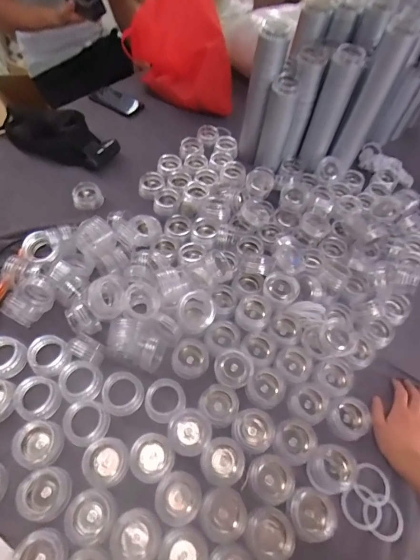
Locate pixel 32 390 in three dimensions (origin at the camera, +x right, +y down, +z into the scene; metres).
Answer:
(-0.282, 0.176, 0.536)

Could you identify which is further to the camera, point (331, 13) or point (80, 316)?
point (331, 13)

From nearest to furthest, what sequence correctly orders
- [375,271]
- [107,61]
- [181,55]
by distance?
1. [375,271]
2. [181,55]
3. [107,61]

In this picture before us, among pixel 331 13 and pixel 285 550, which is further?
pixel 331 13

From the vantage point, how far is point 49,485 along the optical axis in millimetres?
471

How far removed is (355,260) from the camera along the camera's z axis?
676mm

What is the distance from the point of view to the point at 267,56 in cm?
69.7

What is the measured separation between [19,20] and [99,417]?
1.202 m

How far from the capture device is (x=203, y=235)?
0.721m

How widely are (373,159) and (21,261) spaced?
902mm

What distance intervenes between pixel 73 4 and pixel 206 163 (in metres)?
0.619

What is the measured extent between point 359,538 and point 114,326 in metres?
0.469

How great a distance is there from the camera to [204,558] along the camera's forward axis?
1.423 ft

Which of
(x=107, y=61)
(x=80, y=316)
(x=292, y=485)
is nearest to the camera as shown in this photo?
(x=292, y=485)

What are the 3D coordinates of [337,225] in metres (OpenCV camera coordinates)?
(0.286, -0.124, 0.758)

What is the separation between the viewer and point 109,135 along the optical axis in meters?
1.003

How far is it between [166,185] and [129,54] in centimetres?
48.4

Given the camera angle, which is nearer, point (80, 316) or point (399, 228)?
point (80, 316)

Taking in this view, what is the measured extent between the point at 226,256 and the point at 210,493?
16.00 inches

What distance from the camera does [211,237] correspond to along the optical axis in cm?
68.6

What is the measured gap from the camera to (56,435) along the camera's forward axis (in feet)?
1.629

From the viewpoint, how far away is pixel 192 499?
1.525ft

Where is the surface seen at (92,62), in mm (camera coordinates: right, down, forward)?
(-469, -869, 1350)
